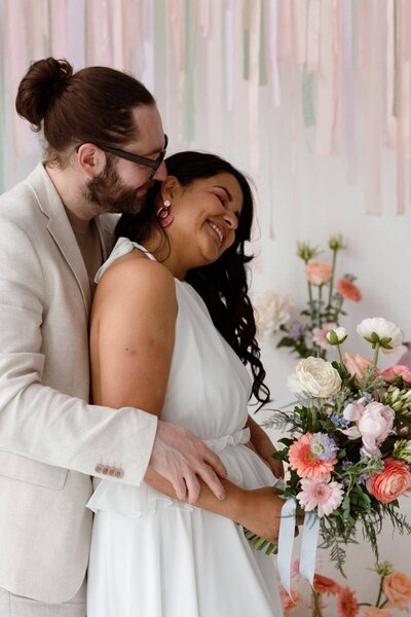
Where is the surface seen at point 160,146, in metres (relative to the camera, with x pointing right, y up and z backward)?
(-0.09, 0.34, -1.91)

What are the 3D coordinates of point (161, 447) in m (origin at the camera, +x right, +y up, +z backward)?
(-0.08, -0.25, -1.64)

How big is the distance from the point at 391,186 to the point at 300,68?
21.9 inches

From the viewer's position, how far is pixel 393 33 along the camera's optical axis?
131 inches

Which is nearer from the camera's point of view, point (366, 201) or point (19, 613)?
point (19, 613)

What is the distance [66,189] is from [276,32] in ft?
5.73

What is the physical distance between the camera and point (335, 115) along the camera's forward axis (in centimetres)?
333

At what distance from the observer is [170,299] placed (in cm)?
175

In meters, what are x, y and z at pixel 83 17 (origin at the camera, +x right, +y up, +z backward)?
(-0.44, 1.06, -3.27)

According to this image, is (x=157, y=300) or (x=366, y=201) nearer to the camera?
(x=157, y=300)

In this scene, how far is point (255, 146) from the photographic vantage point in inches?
132

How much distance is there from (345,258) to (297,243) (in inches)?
7.4

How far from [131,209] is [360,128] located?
1.66 m

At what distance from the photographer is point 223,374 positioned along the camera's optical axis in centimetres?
183

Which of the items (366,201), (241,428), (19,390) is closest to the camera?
(19,390)

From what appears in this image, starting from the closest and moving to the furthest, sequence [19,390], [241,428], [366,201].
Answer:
[19,390], [241,428], [366,201]

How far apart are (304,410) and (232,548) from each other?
32 centimetres

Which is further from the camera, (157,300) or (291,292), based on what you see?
(291,292)

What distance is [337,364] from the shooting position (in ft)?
5.81

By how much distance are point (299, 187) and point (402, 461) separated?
1814mm

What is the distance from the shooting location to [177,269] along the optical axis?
6.51 ft

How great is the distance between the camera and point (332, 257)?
10.9ft

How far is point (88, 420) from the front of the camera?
1614mm
